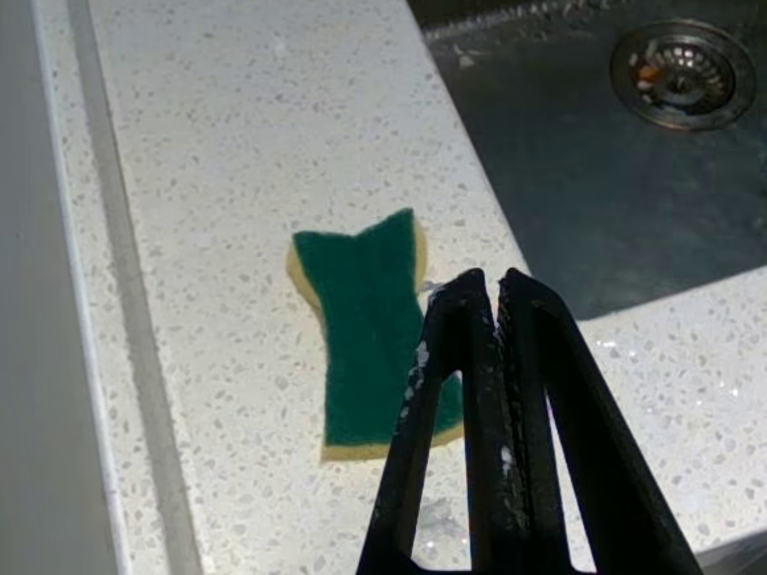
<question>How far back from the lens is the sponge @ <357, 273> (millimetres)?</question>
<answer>roughly 350 millimetres</answer>
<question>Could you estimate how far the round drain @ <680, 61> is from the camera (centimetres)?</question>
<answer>roughly 71.4 centimetres</answer>
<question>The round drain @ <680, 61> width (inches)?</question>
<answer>roughly 4.6 inches</answer>
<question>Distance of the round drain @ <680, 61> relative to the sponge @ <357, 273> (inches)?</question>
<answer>roughly 19.0 inches</answer>
